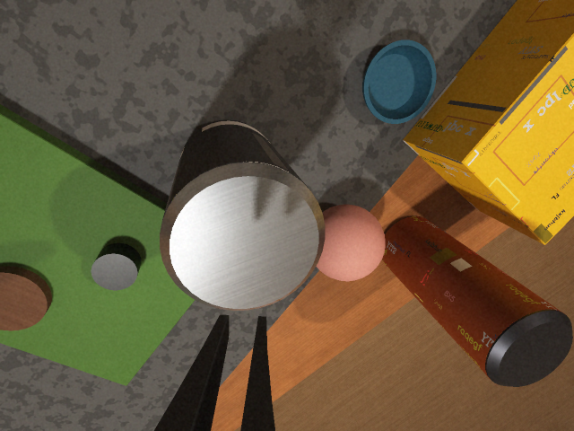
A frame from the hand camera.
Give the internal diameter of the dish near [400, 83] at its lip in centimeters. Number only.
4.6
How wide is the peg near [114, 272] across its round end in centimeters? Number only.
2.8
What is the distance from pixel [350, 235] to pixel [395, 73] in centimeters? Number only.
11.8
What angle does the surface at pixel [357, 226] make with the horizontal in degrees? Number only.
50
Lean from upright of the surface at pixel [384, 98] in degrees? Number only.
90
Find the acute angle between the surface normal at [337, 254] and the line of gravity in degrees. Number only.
35
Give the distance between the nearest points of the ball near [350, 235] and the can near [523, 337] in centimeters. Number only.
1.8
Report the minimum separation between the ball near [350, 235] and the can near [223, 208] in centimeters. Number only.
3.6
